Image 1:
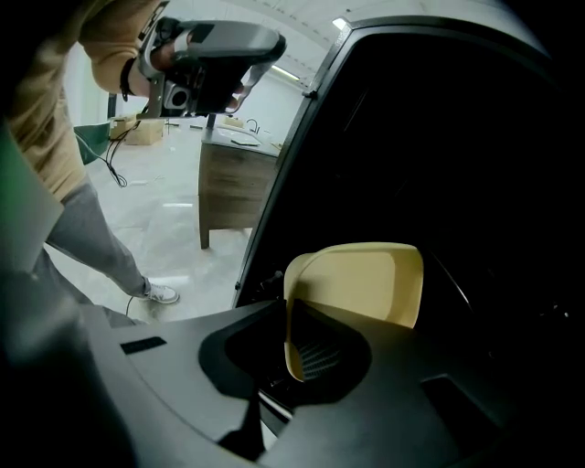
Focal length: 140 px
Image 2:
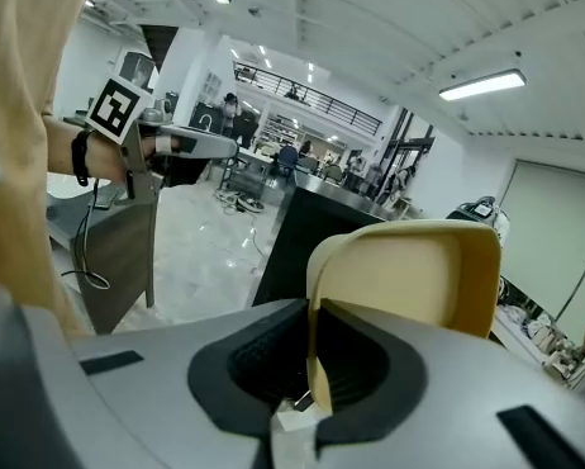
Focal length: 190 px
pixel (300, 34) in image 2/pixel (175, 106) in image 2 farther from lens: Pixel (175, 106) in image 2.
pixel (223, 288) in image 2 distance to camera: 154.9 cm.
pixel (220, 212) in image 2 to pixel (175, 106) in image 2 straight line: 267.8 cm.
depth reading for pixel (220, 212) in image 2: 265.1 cm.
